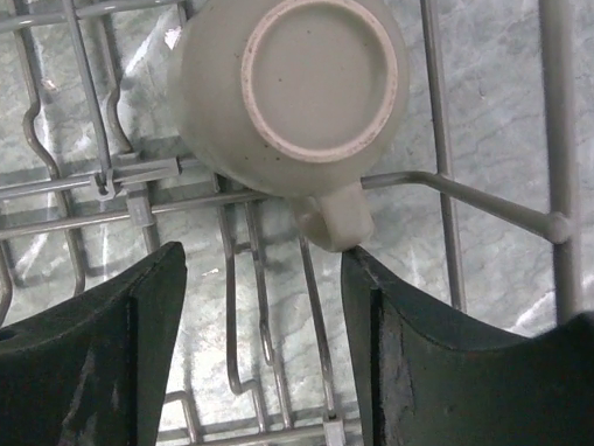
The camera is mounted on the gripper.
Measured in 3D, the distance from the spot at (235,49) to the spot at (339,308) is 115 millimeters.
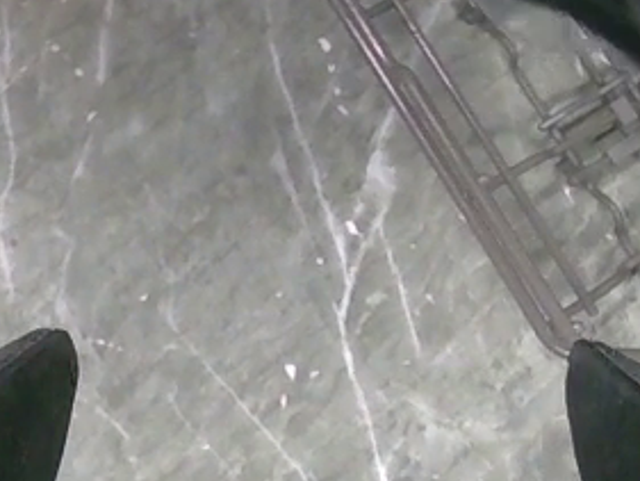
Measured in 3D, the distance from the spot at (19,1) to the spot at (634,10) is 291 millimeters.
